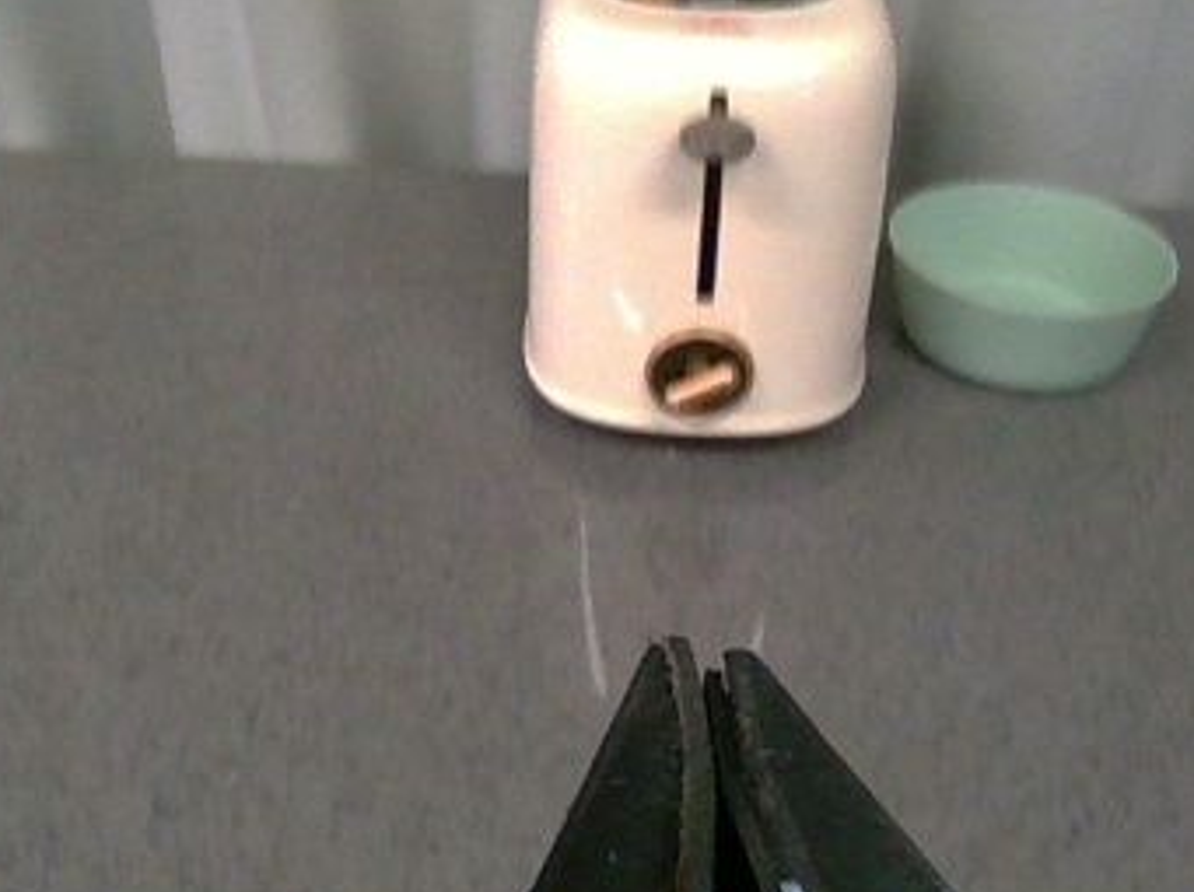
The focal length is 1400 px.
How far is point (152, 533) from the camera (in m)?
0.50
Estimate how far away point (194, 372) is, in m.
0.60
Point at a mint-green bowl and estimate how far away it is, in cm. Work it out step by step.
Location: (1094, 267)
Endpoints: (898, 286), (1174, 286)
Span in pixels = 1174 - 898 = 276 px
True span ≈ 11.4 cm
Distance from the camera = focal length × true span / span in pixels = 1400 × 11.4 / 276 = 57.8 cm
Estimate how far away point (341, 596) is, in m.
0.47
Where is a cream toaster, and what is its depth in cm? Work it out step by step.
Location: (712, 134)
Endpoints: (535, 155), (885, 165)
Span in pixels = √((885 - 535)² + (165 - 155)²) = 350 px
True span ≈ 12.2 cm
Distance from the camera = focal length × true span / span in pixels = 1400 × 12.2 / 350 = 48.8 cm
